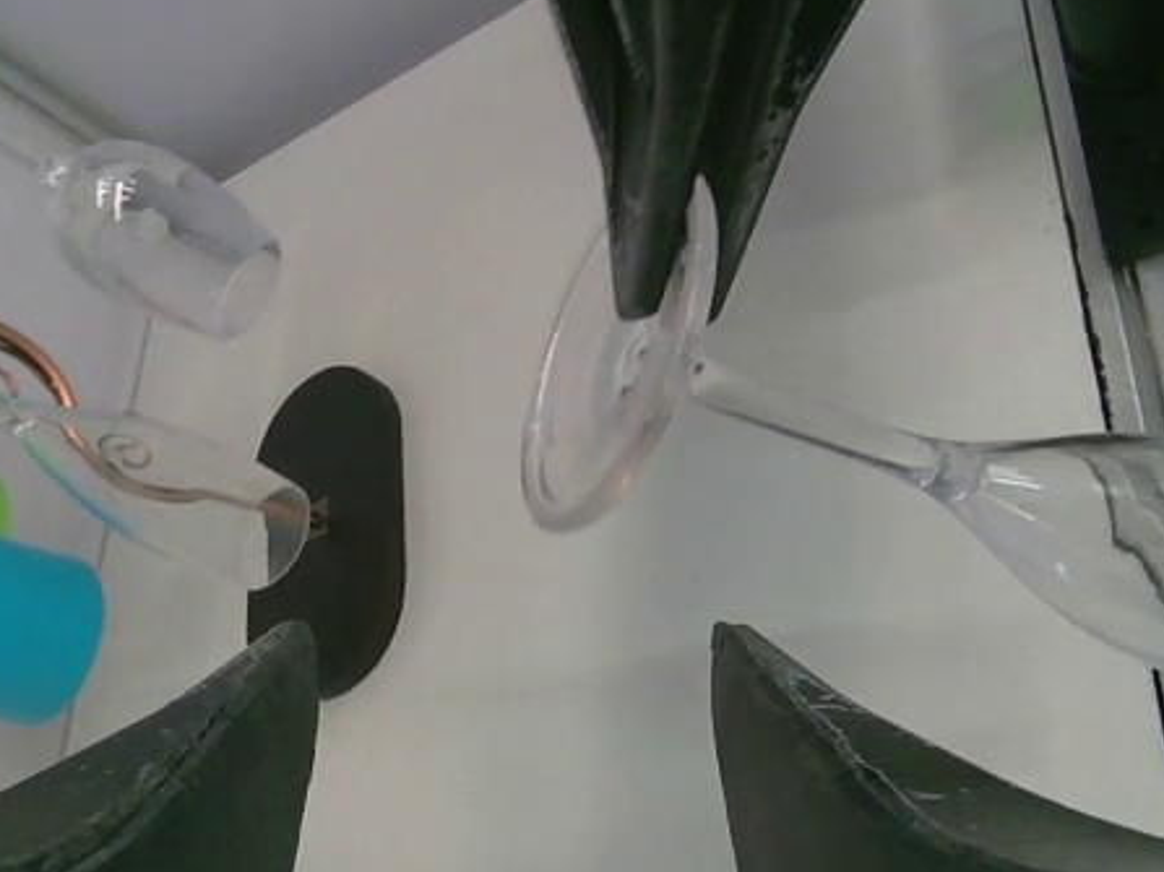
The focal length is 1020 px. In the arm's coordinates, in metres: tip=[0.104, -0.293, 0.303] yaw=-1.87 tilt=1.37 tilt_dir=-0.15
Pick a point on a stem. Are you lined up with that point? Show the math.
Stem: pixel (722, 391)
Spot straight below the gripper: (1005, 852)
Offset right in the image ≈ 0.021 m (measured in the arm's xy plane; from this camera angle, the point appears left of the landing spot)
Offset up in the image ≈ 0.057 m
Image right, in the arm's axes = (cos(yaw), sin(yaw)) = (cos(-1.87), sin(-1.87)) = (-0.295, -0.956)
Image up, in the arm's axes = (-sin(yaw), cos(yaw)) = (0.956, -0.295)
Move = offset right × image right + offset up × image up = 0.021 × (-0.295, -0.956) + 0.057 × (0.956, -0.295) = (0.048, -0.037) m
Goal = tip + move = (0.104, -0.293) + (0.048, -0.037) = (0.152, -0.330) m
Length of the move = √(0.048² + (-0.037)²) = 0.061 m
Lined up (within 0.02 m)? 0.061 ≥ 0.02, so no
